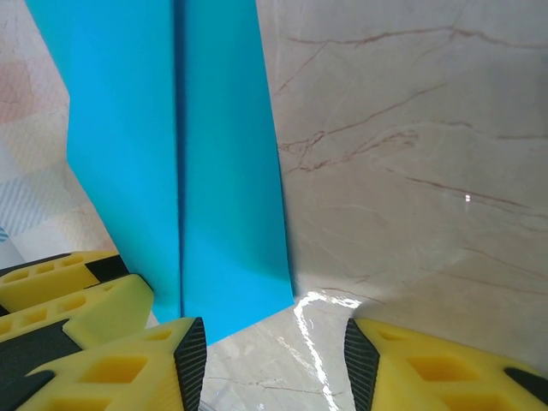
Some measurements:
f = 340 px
Q1. Moving forward 2.1 cm along where it's aimed, does the hand stay short of the teal paper @ (115, 49)? Yes or no?
A1. Yes

Q2. Compared with the jaws, is the teal paper @ (115, 49) on the left or the right?
A2. Left

Q3. in the cam frame, jaws up or down toward the teal paper @ (115, 49)
A3. Up

